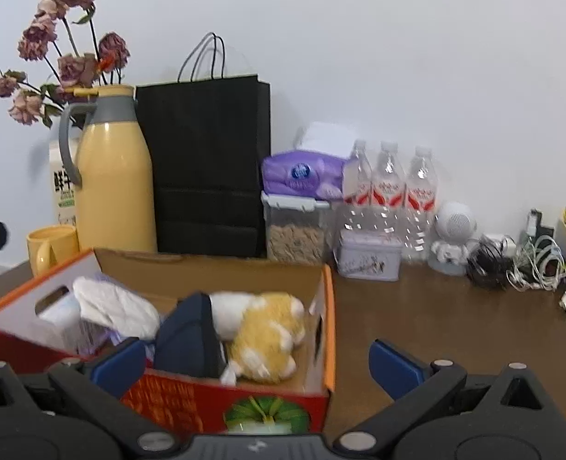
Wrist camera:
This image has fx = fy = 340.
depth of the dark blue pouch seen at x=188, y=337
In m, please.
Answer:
Around 0.263 m.
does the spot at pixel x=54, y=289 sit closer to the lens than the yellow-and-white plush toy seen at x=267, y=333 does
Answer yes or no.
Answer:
No.
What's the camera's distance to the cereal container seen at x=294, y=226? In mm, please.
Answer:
Around 557 mm.
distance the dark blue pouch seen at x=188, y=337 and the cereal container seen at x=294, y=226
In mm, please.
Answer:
Around 323 mm.
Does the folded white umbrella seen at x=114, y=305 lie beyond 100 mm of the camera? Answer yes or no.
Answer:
Yes.
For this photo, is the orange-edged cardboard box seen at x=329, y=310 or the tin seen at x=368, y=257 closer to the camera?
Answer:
The orange-edged cardboard box.
